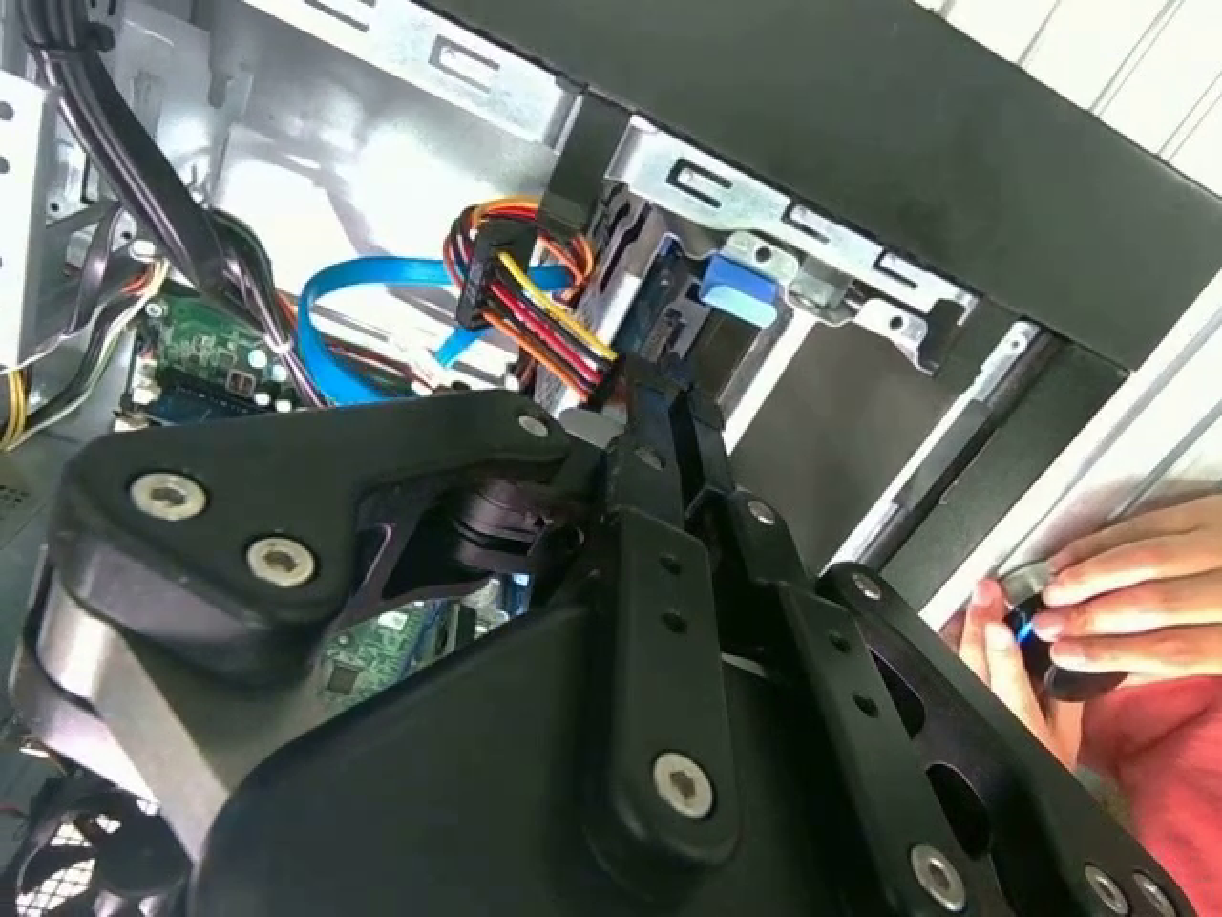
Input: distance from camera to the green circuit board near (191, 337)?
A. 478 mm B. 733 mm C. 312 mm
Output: C
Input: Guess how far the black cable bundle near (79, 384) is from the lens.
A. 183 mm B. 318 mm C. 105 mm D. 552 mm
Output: B
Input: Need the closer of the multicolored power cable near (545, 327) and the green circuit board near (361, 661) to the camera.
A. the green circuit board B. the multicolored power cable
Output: B
